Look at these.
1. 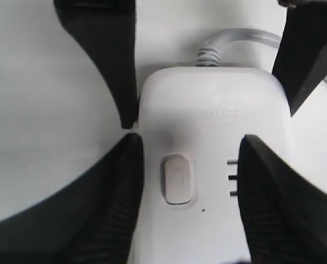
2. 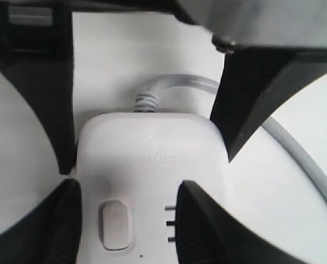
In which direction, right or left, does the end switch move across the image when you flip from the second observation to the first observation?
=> right
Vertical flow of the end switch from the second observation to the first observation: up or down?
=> up
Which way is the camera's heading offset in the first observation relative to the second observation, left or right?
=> left
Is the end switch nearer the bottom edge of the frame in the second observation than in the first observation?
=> yes
